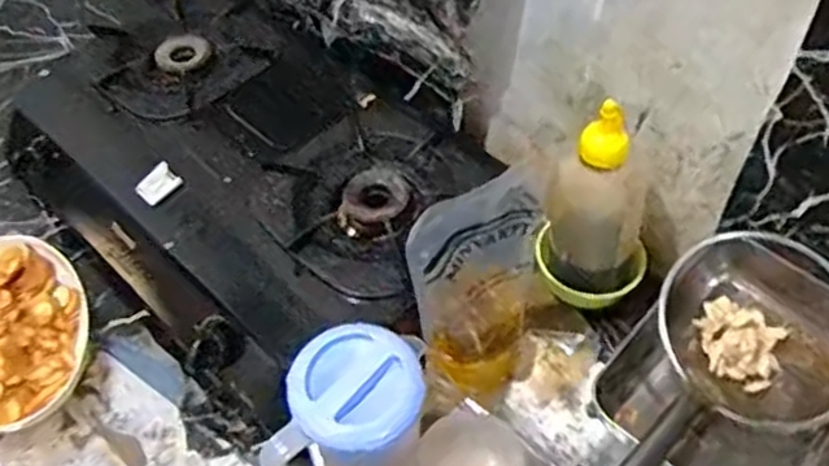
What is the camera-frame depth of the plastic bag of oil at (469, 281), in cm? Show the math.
Opposite edges: (469, 189), (489, 394)
Physical span parallel to the image plane: about 18.6 cm
Apparent span = sqrt((489 - 469)^2 + (394 - 189)^2) = 206 px
Focal length: about 800 px
Depth = focal length * physical span / apparent span = 800 * 18.6 / 206 = 72.2 cm
